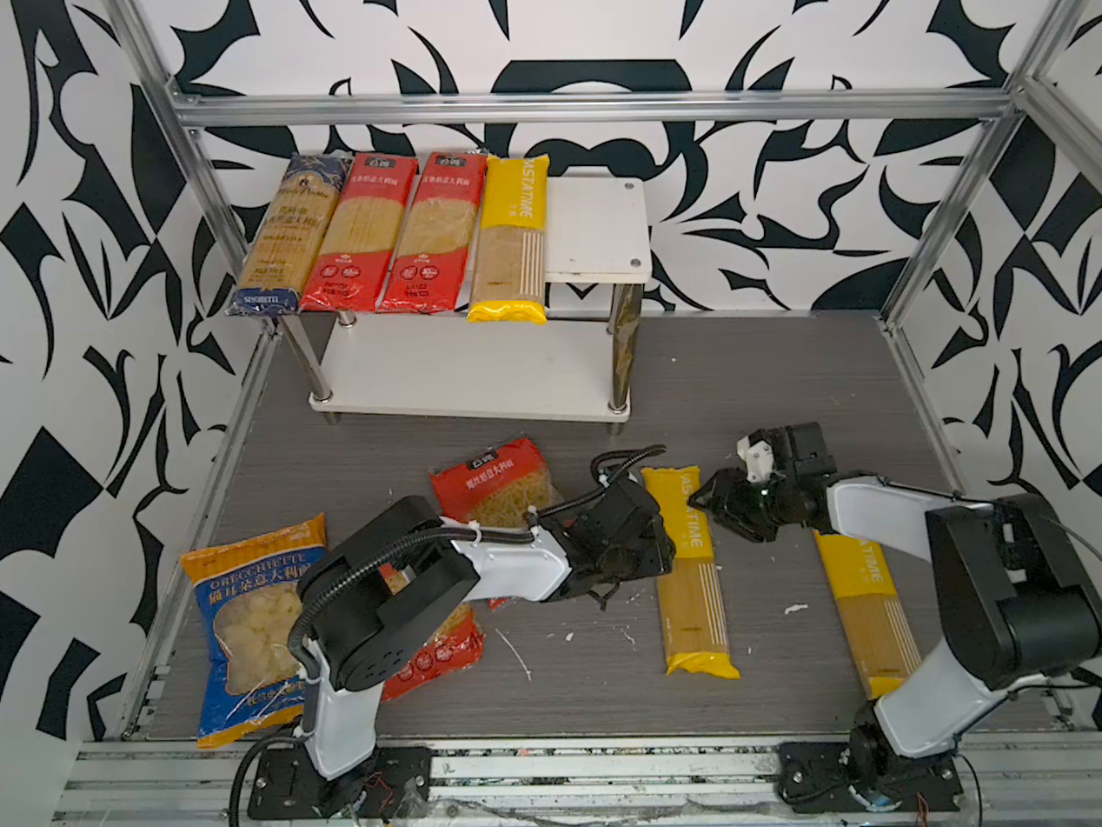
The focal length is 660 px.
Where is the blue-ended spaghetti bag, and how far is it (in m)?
(285, 243), 0.801 m
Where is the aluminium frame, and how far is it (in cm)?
(201, 108), 94.6 cm
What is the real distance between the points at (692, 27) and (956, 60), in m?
0.385
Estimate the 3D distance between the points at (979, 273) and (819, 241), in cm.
25.1
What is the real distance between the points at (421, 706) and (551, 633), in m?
0.184
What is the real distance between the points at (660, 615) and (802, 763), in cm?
22.7
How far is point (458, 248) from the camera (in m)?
0.795
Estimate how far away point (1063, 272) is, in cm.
87.7
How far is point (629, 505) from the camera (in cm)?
71.7
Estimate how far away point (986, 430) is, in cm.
103.1
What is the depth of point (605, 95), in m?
0.958
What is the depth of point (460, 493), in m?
0.965
